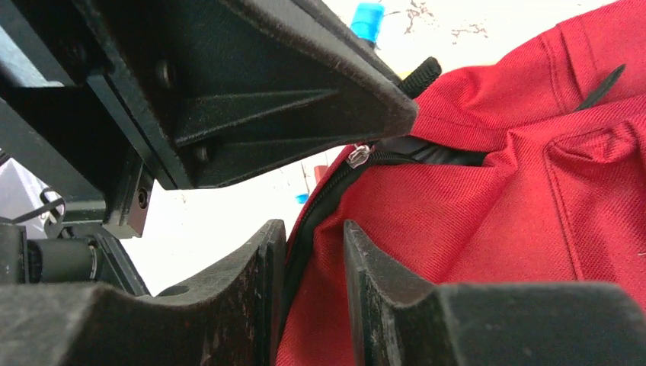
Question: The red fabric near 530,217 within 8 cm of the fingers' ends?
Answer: nope

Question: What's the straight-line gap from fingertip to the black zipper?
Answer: 1.4 cm

